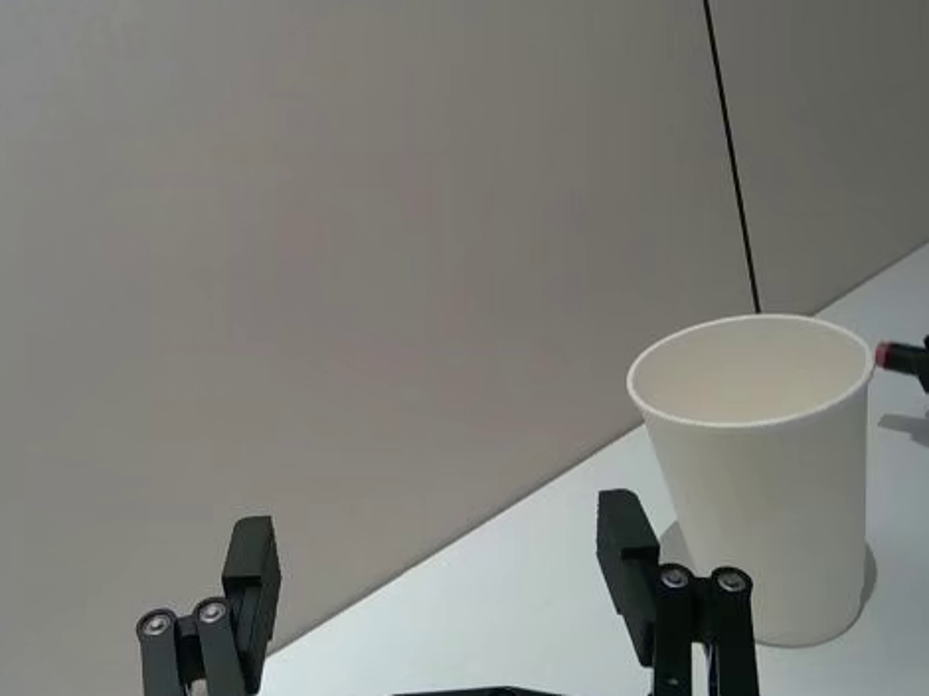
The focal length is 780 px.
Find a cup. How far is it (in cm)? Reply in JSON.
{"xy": [752, 402], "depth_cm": 32.3}
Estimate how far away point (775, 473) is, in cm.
26.1
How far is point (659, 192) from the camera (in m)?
0.468
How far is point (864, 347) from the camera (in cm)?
27.4
